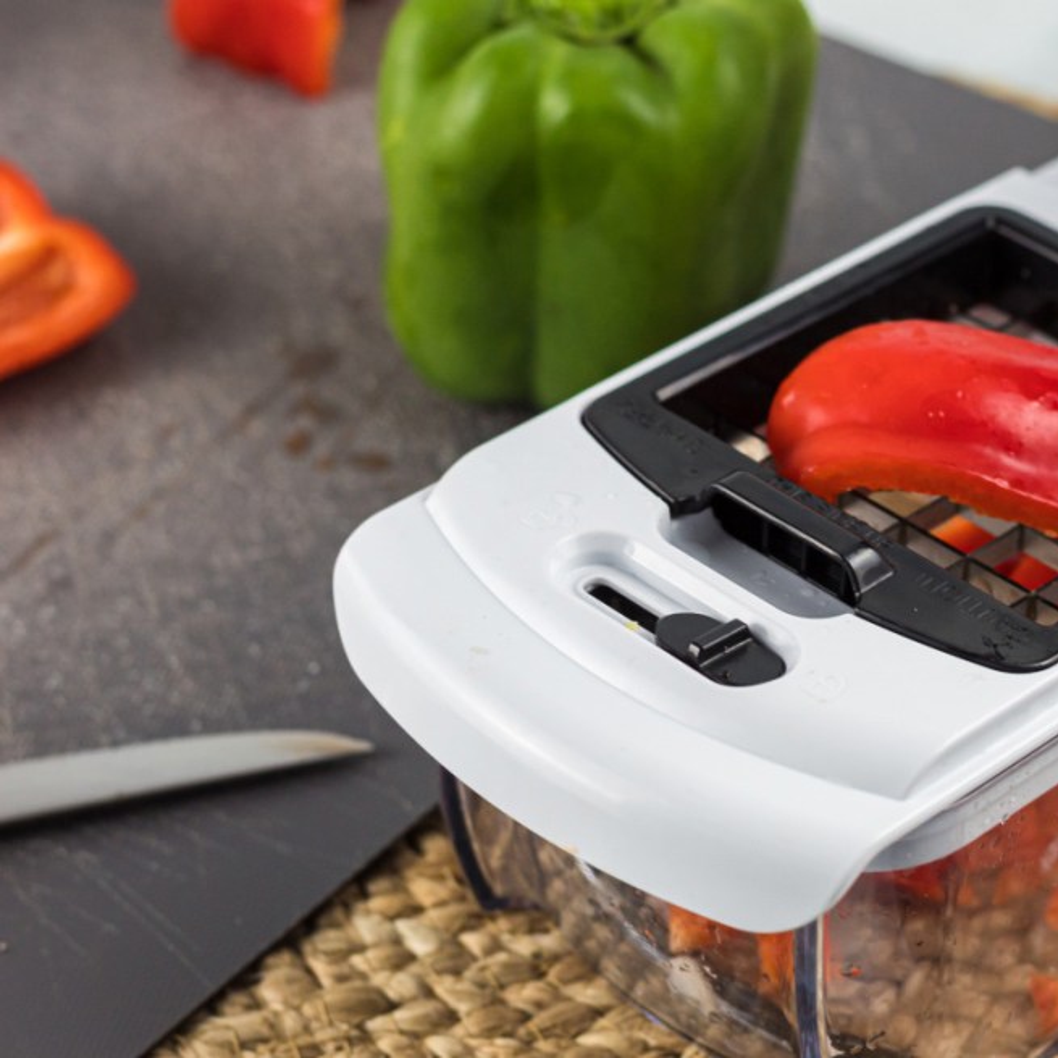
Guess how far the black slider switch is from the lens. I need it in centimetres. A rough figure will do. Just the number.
51
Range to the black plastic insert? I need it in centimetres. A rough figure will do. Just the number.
56
